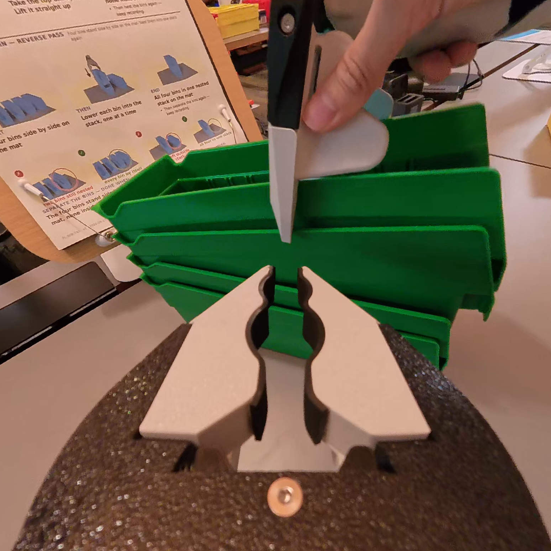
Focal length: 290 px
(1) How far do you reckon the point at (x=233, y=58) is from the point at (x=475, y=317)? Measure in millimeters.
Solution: 1991 mm
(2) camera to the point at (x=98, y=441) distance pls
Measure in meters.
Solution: 0.061 m
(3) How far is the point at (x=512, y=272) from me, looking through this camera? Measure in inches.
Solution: 14.4 in
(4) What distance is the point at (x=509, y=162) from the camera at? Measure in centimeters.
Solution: 56.1 cm
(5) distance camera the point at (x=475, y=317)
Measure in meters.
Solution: 0.324 m
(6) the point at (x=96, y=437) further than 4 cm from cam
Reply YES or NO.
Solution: YES
